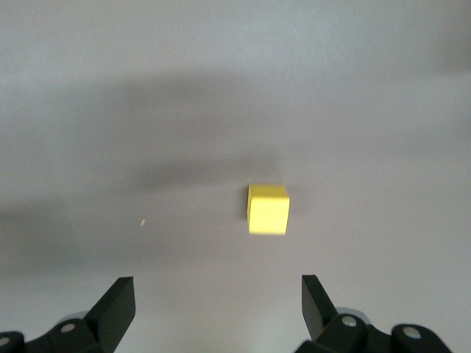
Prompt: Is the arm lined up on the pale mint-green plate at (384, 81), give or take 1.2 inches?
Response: This image doesn't seem to have a pale mint-green plate in it.

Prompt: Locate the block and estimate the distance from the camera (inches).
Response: (267, 209), 14.5 inches

